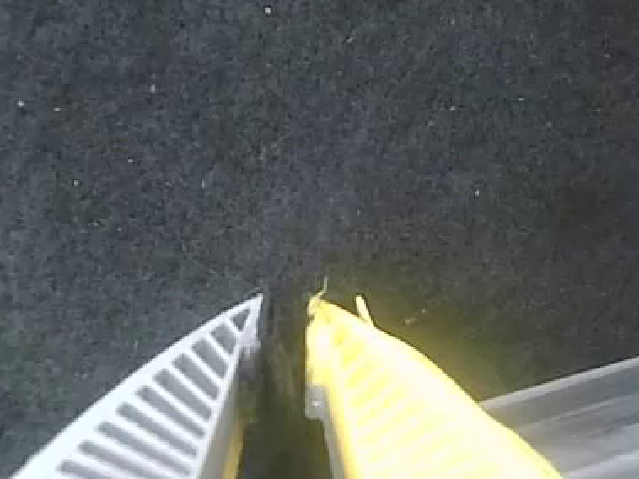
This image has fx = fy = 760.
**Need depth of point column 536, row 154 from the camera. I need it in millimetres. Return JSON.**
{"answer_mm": 139}

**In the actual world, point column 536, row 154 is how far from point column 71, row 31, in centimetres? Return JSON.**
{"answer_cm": 8.7}

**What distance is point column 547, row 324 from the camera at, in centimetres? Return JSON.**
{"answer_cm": 13.8}

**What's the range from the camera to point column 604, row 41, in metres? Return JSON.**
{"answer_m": 0.140}

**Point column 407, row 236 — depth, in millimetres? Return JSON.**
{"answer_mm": 138}

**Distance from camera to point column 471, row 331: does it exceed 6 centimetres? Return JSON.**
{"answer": true}

